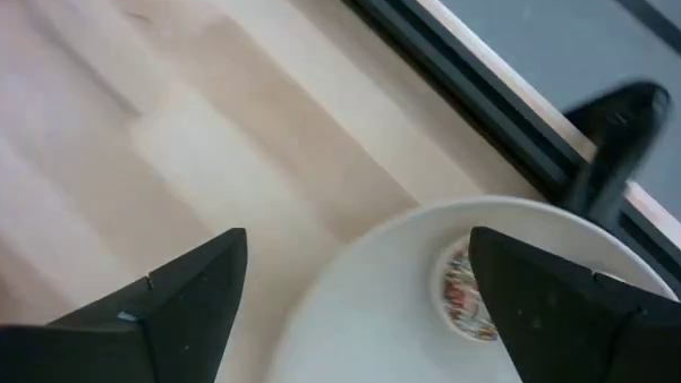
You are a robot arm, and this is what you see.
Give me the depth of the spot at pixel 528,295. [centimeters] Leave out the unit.

8.7

Please report the distance between the lens and the spot at pixel 275,240. [centimeters] Leave out the unit.

18.9

Tell me the distance from the camera to the spot at pixel 62,215. [centimeters] Leave out the unit.

18.4

Tell me how far it is between the spot at pixel 579,290 and the spot at pixel 528,295. [centimeters] Leave out the unit.

1.6

